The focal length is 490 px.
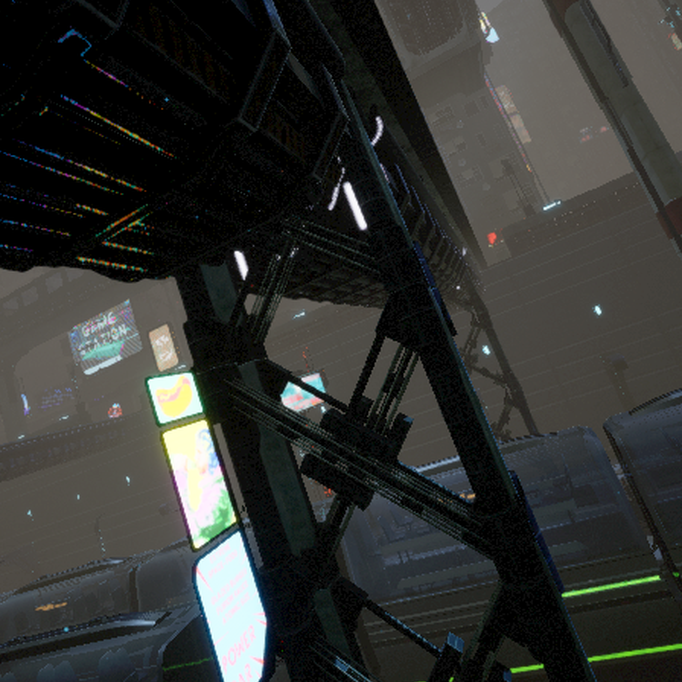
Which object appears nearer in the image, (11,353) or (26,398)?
(11,353)

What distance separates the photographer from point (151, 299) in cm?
5633

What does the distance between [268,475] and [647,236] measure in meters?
29.3

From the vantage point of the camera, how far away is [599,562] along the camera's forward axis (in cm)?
1316

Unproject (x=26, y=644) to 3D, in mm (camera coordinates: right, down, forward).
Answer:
(-7509, 7143, 12168)

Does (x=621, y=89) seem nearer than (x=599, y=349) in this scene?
Yes

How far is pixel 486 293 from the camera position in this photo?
3066 centimetres

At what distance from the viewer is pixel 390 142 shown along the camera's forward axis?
717 centimetres

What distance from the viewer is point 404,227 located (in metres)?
5.92

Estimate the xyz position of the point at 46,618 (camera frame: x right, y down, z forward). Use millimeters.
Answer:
(-11942, 11081, 20566)

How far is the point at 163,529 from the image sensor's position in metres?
39.3

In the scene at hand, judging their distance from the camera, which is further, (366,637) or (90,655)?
(90,655)

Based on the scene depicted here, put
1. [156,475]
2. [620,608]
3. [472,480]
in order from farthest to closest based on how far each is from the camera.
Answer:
[156,475] → [620,608] → [472,480]

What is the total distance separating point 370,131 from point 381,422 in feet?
13.6

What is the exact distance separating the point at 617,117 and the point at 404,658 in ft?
62.9

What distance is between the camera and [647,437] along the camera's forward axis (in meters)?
27.7

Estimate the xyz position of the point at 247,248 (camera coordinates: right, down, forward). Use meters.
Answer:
(-1.08, -1.08, 5.46)

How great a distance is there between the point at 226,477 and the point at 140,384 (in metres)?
53.4

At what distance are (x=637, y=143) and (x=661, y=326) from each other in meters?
14.8

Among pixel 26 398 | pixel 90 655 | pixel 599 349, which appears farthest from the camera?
pixel 26 398

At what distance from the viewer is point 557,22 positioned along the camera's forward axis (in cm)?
1789

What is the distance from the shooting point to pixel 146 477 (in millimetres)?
39976

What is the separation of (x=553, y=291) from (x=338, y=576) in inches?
1059
